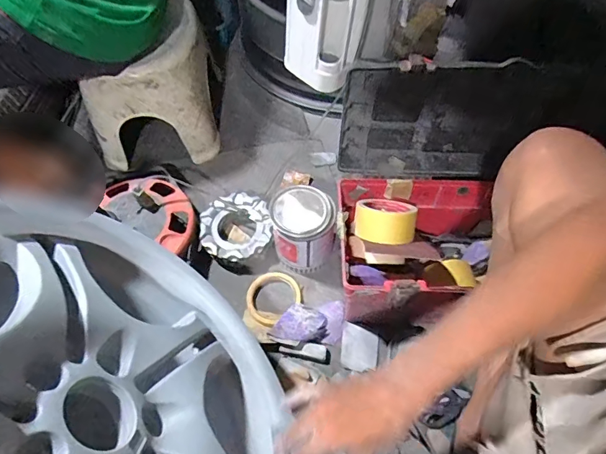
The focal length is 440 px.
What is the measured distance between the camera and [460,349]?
401 millimetres

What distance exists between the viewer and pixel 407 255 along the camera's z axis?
635 mm

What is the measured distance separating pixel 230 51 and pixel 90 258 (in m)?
0.67

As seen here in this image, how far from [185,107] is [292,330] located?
1.434ft

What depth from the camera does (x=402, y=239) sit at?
661mm

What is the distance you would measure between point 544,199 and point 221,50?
0.83 metres

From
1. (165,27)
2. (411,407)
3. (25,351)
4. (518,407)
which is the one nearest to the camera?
(25,351)

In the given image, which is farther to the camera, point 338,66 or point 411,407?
point 338,66

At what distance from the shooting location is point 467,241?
31.14 inches

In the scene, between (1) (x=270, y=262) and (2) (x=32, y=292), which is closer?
(2) (x=32, y=292)

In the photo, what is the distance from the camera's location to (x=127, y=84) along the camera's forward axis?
0.72m

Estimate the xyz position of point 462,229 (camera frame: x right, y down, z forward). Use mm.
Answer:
(284, 5, 777)

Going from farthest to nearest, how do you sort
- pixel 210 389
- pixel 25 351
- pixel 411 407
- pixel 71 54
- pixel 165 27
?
pixel 165 27 > pixel 71 54 > pixel 210 389 > pixel 411 407 > pixel 25 351

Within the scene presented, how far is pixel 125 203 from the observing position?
29.28 inches

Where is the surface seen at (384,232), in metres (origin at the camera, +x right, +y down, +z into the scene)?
(0.122, 0.009, 0.657)

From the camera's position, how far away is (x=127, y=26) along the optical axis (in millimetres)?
629

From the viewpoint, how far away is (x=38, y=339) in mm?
388

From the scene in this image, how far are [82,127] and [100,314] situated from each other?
2.074 feet

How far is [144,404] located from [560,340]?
1.356ft

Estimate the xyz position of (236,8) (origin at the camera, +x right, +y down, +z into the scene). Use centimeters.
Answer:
(-15.3, -50.2, 100.2)

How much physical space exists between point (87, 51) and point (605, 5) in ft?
3.64

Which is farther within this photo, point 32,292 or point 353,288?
point 353,288

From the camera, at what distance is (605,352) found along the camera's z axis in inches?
15.31
